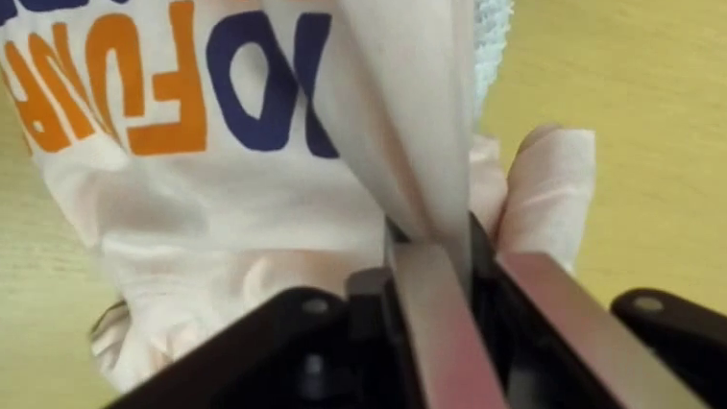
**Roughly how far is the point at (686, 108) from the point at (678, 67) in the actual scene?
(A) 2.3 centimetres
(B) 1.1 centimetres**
A

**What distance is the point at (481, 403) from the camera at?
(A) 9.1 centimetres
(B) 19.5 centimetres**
A

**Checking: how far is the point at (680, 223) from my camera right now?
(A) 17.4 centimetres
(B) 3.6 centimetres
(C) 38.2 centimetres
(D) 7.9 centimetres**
C

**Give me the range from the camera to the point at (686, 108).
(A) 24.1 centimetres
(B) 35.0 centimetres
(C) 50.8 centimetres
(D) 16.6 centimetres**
B

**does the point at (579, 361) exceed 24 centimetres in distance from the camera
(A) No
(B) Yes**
A

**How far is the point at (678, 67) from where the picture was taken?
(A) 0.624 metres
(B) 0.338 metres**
B

